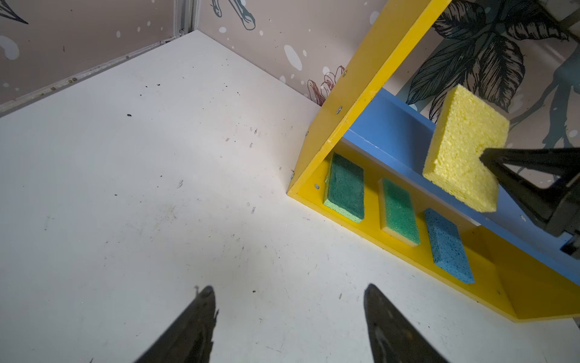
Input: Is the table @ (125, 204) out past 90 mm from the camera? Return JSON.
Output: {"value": true}
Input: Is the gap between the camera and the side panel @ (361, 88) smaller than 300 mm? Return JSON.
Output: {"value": true}
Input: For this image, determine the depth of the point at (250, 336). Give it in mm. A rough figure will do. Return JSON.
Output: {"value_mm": 204}
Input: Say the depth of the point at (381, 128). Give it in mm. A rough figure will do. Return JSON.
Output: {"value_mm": 268}
